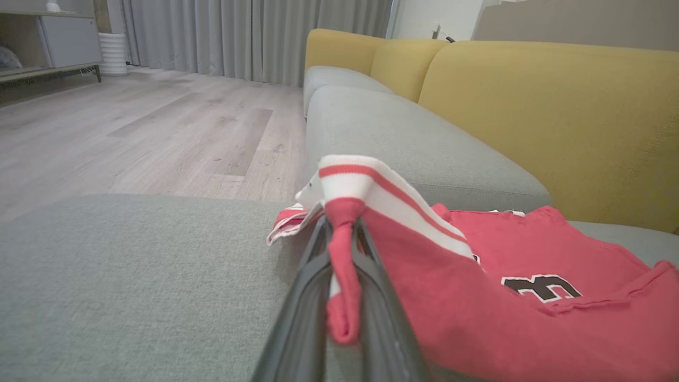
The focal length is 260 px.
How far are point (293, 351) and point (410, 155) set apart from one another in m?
0.56

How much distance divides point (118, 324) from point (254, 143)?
4.547 feet

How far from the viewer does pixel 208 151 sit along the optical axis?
126.2cm

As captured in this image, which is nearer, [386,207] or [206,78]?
[386,207]

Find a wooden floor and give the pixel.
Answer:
(133, 121)

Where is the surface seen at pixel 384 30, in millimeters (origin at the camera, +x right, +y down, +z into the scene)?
(549, -2067, 3075)

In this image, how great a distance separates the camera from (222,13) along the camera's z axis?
2.79m

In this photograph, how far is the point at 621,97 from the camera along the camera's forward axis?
52.3 cm

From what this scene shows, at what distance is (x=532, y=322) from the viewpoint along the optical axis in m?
0.14

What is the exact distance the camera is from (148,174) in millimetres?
1000

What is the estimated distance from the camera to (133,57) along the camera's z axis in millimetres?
2880

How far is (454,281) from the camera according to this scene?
4.82 inches

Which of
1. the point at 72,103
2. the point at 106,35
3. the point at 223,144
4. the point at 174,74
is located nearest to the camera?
the point at 223,144

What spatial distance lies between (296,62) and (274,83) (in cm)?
36.8

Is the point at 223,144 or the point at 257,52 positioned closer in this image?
the point at 223,144

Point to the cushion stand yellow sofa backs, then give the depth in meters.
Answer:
(531, 106), 0.741 meters

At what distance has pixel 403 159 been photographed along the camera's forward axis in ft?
1.82

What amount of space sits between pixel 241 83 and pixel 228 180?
238.0cm

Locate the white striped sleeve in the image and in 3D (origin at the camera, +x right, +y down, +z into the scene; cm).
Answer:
[365,185], at (1.0, -0.6, 9.8)

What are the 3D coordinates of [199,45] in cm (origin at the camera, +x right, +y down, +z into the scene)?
(-160.9, -180.9, 292.0)
